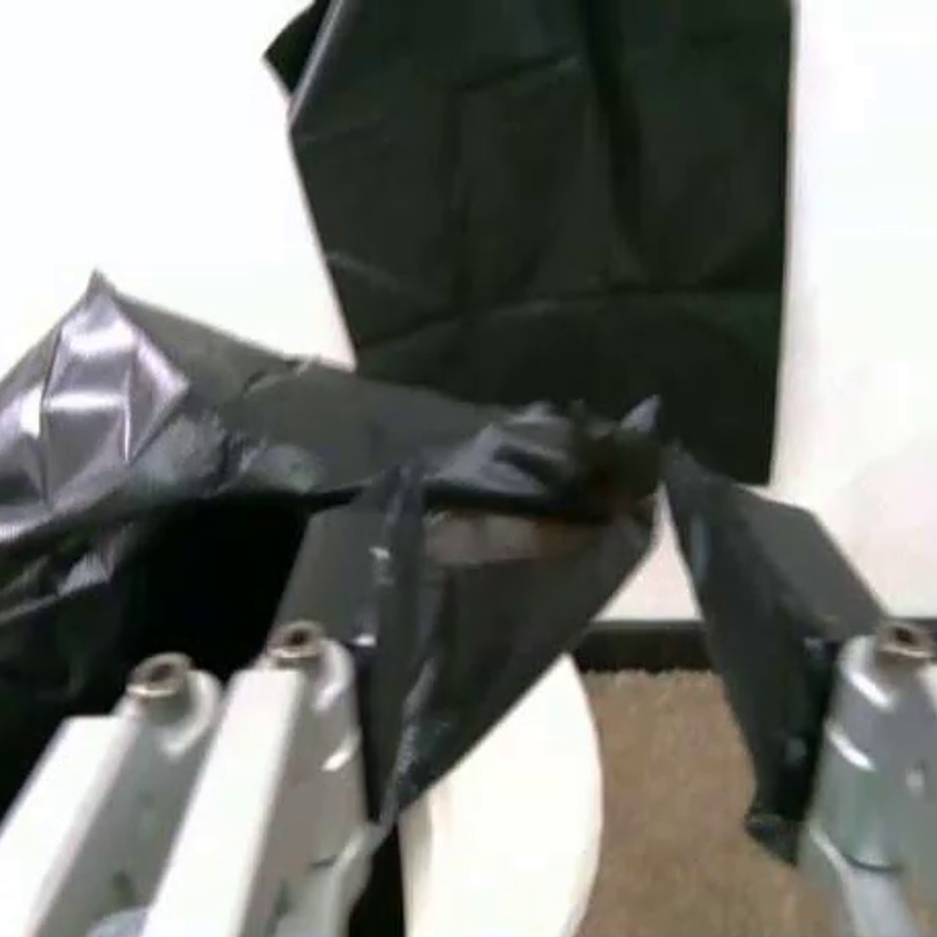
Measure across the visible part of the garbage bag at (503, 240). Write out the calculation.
True span ≈ 29.6 cm
Opposite edges: (321, 240), (783, 240)
Span in the image = 783 − 321 = 462 px
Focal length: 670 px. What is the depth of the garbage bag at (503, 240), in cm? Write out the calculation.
Depth = focal length × true span ÷ span in the image = 670 × 29.6 ÷ 462 = 42.9 cm
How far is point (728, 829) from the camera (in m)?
0.57
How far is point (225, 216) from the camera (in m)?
0.51
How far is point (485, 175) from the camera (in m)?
0.42
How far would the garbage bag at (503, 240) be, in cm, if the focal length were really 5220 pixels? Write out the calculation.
Depth = focal length × true span ÷ span in the image = 5220 × 29.6 ÷ 462 = 334.4 cm
